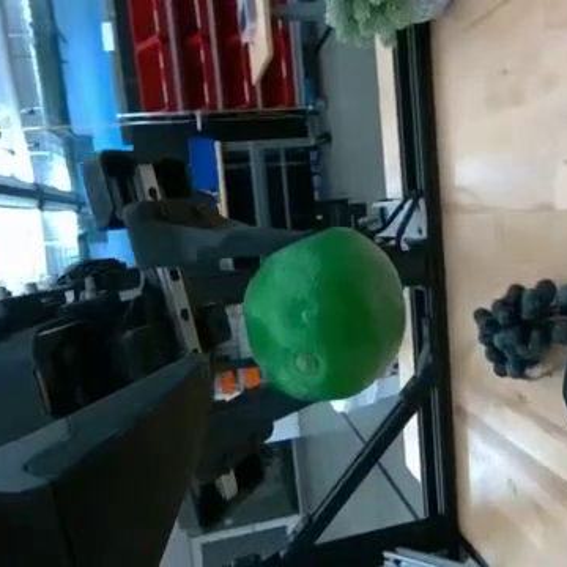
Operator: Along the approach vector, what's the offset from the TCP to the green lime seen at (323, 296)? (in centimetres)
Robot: ~7.1 centimeters
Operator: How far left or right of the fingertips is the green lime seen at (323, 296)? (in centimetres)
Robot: 1.6 centimeters left
